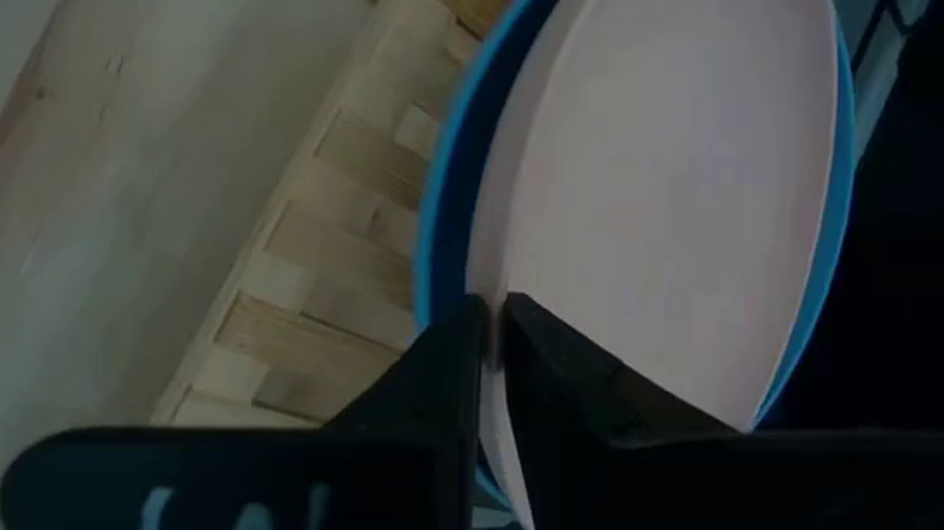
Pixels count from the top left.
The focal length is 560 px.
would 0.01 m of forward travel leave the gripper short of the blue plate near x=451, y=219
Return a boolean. True
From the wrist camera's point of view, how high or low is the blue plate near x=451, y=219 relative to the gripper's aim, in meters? Looking through the wrist camera, the vertical separation between the gripper's forward line and the blue plate near x=451, y=219 is 0.011 m up.
